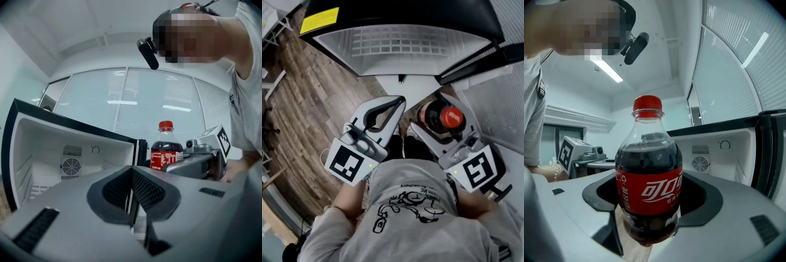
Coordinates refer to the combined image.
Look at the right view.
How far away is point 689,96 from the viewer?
214.9 centimetres

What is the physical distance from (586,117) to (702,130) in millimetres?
2784

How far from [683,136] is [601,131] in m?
3.198

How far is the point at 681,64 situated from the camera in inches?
69.13

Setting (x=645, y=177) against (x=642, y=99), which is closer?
(x=645, y=177)

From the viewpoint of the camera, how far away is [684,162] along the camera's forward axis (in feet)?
1.382

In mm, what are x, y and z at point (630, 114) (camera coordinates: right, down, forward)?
(-923, -604, 2760)

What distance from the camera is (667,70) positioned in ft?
7.065

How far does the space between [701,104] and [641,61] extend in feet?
6.730

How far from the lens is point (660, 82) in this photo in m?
2.656

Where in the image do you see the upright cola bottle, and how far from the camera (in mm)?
(648, 187), 59 mm

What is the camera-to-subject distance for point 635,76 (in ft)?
7.604

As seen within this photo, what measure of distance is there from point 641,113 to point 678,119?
243.9cm

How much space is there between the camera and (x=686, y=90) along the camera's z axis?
199.7 cm

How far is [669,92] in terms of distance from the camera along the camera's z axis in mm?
2536

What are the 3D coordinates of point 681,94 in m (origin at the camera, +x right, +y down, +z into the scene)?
(0.905, -1.222, 2.434)

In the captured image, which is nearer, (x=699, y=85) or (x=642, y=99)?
(x=642, y=99)

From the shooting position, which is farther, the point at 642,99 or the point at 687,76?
the point at 687,76
